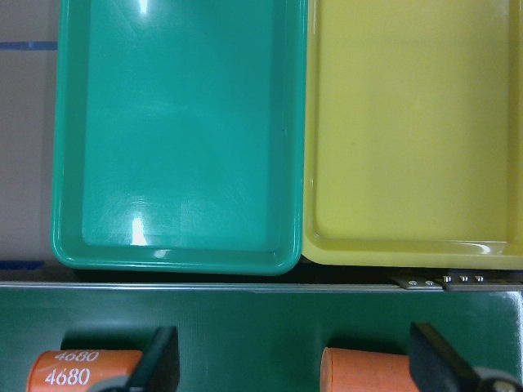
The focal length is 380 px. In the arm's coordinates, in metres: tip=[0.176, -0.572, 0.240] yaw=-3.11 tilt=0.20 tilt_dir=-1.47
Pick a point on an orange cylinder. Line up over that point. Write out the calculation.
Orange cylinder: at (349, 371)
Going straight down, the gripper lands at: (280, 274)
Gap right in the picture ≈ 0.053 m
Gap up in the picture ≈ -0.072 m
Picture right, in the arm's axes = (cos(yaw), sin(yaw)) = (cos(-3.11), sin(-3.11)) = (-1.000, -0.032)
Picture up, in the arm's axes = (-sin(yaw), cos(yaw)) = (0.032, -1.000)
Move = gap right × picture right + gap up × picture up = 0.053 × (-1.000, -0.032) + (-0.072) × (0.032, -1.000) = (-0.055, 0.070) m
New position = tip + move = (0.176, -0.572) + (-0.055, 0.070) = (0.121, -0.502) m
Length of the move = √((-0.055)² + 0.070²) = 0.089 m
Lined up before moving (within 0.02 m)? 0.089 ≥ 0.02, so no
